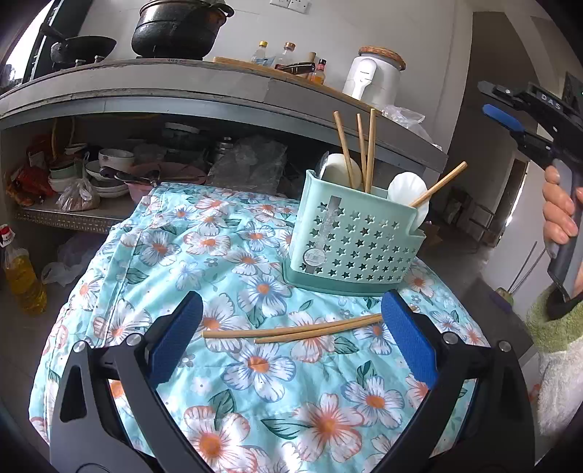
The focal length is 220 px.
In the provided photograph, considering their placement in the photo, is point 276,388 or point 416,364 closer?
point 416,364

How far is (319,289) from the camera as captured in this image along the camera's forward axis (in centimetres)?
28.9

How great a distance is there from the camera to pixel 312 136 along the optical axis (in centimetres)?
50.1

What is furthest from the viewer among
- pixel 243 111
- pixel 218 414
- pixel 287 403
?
pixel 243 111

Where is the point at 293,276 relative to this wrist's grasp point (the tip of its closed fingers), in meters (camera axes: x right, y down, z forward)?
(0.002, 0.023, 0.155)

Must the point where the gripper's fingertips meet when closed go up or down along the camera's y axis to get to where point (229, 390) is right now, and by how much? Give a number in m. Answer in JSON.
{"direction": "down", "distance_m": 0.097}

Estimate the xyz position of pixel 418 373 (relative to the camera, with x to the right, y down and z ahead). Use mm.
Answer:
(49, 55, 64)

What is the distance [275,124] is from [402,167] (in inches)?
16.00

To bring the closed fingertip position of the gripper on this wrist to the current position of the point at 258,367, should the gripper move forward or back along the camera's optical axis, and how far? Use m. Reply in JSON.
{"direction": "forward", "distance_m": 0.043}

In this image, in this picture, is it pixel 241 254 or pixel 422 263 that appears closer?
pixel 241 254

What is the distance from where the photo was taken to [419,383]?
0.181 m

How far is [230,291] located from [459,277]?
2.377m

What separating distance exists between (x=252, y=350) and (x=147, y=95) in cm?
49.4

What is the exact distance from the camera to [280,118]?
459mm

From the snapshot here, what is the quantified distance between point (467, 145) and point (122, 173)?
5132 millimetres

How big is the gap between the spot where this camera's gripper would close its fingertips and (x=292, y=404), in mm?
113

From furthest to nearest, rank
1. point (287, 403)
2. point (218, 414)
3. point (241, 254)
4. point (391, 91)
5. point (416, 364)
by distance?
point (391, 91)
point (241, 254)
point (287, 403)
point (218, 414)
point (416, 364)

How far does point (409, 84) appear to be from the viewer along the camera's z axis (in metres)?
0.967

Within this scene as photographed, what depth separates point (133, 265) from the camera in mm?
219

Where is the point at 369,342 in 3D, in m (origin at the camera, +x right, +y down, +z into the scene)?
(0.091, 0.131, 0.231)

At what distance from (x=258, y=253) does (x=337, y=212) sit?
14.2 centimetres

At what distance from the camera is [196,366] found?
0.154 m

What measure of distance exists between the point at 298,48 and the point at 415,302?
1.058 meters

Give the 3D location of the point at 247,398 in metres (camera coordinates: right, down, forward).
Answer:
(-0.037, 0.138, 0.144)

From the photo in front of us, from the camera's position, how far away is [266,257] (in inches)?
12.81

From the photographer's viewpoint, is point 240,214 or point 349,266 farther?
point 240,214

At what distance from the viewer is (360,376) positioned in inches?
7.36
